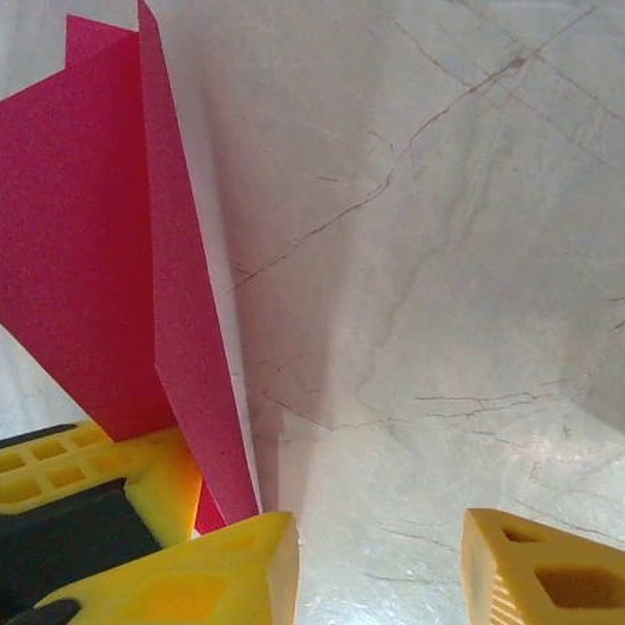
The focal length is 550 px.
[request] How would the gripper need to translate, in its own coordinates, for its tips to touch the paper near <64, 222> (centimeters)? No need to be exact.
[reply] 8 cm to the left, 4 cm up, 7 cm forward.
